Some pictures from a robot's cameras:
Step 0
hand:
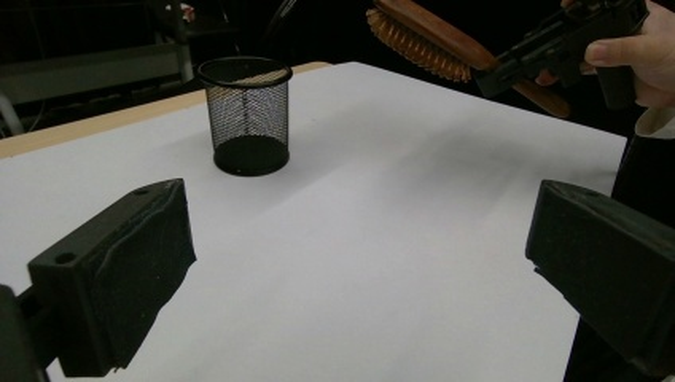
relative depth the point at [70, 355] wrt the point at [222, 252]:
-21.2 cm
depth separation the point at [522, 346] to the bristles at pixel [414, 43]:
11.1 cm
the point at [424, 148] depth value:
44.2 cm
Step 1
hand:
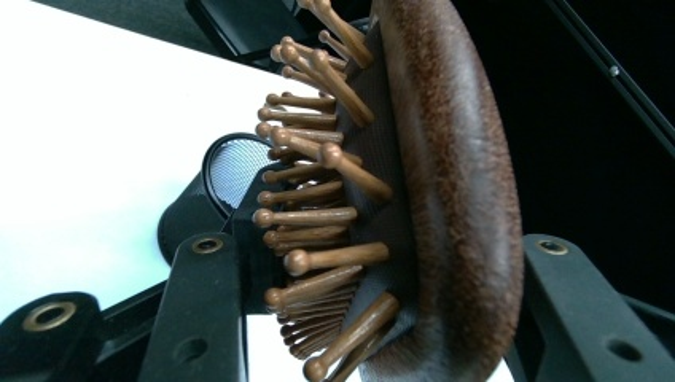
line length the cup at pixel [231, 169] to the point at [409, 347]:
21.1 cm
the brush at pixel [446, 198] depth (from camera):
5.6 cm
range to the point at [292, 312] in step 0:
23.5 cm
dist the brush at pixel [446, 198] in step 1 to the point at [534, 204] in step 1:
122.5 cm
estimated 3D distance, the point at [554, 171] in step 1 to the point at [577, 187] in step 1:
7.6 cm
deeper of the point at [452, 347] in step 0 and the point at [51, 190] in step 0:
the point at [51, 190] in step 0
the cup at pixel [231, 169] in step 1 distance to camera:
25.0 cm
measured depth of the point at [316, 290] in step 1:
7.4 cm
